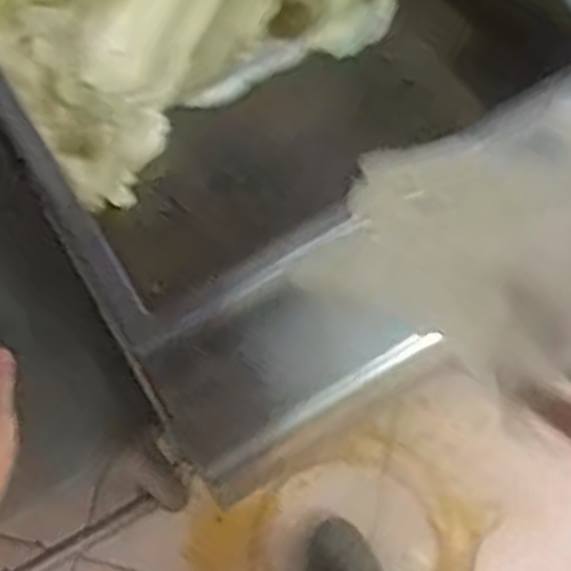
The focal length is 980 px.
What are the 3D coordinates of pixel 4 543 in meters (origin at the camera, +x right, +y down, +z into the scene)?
(-0.350, 0.321, 1.215)

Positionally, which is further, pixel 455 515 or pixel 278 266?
pixel 455 515

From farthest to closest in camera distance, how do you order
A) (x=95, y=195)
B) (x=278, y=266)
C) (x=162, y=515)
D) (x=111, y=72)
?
(x=162, y=515) > (x=111, y=72) > (x=95, y=195) > (x=278, y=266)

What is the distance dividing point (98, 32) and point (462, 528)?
0.936m

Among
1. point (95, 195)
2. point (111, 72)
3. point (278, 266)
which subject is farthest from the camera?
point (111, 72)

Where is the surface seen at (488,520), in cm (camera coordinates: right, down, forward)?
(28.6, 33.1, 140.5)

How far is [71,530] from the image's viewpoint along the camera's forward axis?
1.279m

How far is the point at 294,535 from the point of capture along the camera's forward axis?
1438mm

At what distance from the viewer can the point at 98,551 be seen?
1.380 meters

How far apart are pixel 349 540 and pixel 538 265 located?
1.045m

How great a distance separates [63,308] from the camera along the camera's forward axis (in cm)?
72.8

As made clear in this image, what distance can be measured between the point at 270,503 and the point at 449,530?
0.847ft

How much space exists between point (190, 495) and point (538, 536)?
0.492 metres

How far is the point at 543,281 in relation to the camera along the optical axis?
1.307 feet

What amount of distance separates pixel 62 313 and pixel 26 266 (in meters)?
0.049

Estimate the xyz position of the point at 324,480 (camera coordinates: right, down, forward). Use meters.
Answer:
(0.056, 0.286, 1.450)

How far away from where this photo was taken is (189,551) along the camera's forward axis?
1413mm

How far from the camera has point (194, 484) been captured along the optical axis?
1.420 meters

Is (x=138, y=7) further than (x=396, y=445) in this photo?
No

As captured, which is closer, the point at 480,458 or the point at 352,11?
the point at 352,11

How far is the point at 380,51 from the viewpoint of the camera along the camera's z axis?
2.542 ft

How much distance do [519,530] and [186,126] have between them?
91.0 centimetres

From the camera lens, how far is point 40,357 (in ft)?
2.412
